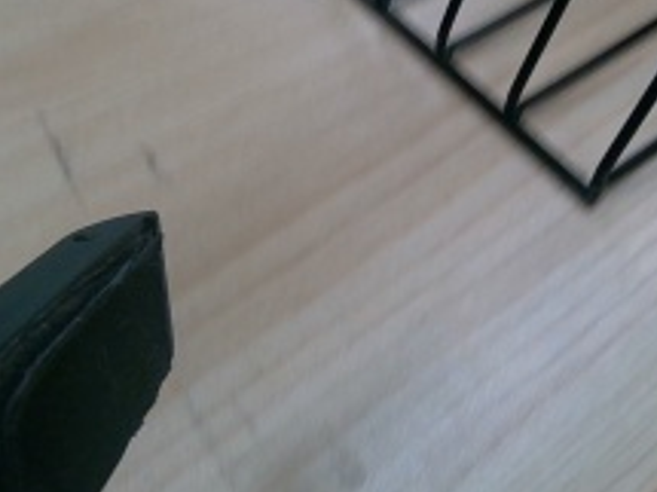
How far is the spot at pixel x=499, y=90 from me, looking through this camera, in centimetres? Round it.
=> It's about 19 centimeters away.
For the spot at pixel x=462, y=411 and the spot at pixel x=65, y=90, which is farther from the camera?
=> The more distant is the spot at pixel x=65, y=90.
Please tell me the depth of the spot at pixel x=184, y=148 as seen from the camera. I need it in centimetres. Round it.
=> Depth: 19 centimeters.
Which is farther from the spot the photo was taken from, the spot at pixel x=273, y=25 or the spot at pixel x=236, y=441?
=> The spot at pixel x=273, y=25, I'd say.
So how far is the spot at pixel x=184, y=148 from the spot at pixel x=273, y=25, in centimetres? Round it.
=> Straight line: 5 centimeters.
